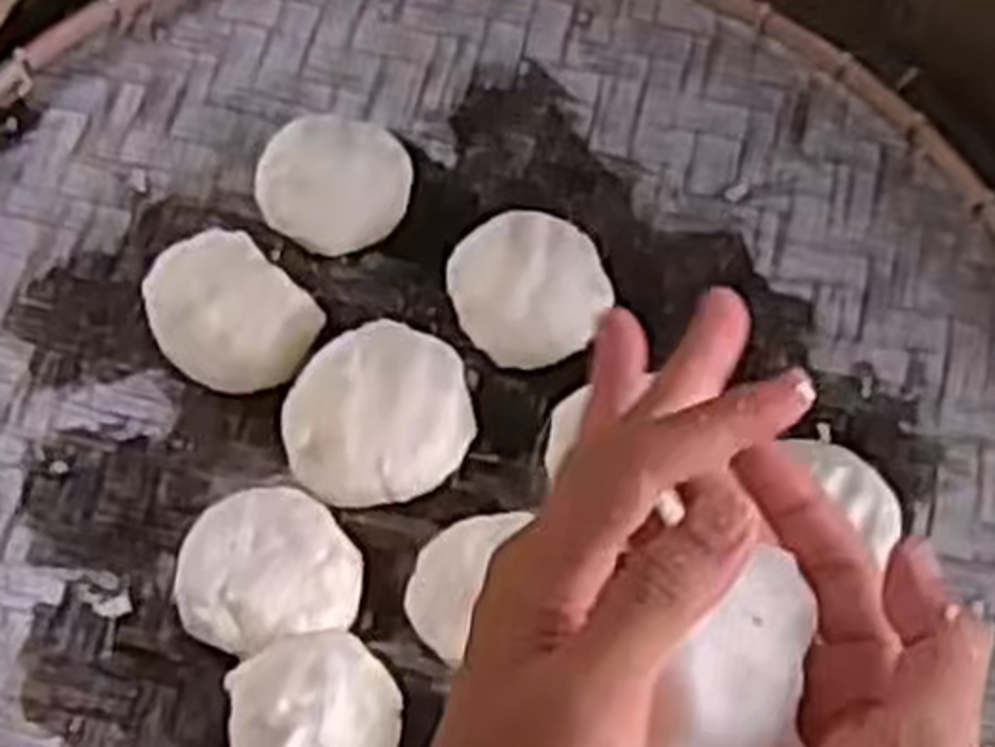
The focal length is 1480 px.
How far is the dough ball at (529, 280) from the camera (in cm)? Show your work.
Edges: (446, 290), (613, 291)
True size ≈ 9.8 cm
Size in pixels = √((613 − 446)² + (291 − 290)²) = 167 px
Distance from the camera = focal length × true size ÷ size in pixels = 1480 × 9.8 ÷ 167 = 86.9 cm
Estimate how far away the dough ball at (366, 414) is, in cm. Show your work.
Edges: (281, 414), (475, 414)
True size ≈ 10.9 cm
Size in pixels = 475 − 281 = 194 px
Distance from the camera = focal length × true size ÷ size in pixels = 1480 × 10.9 ÷ 194 = 83.2 cm
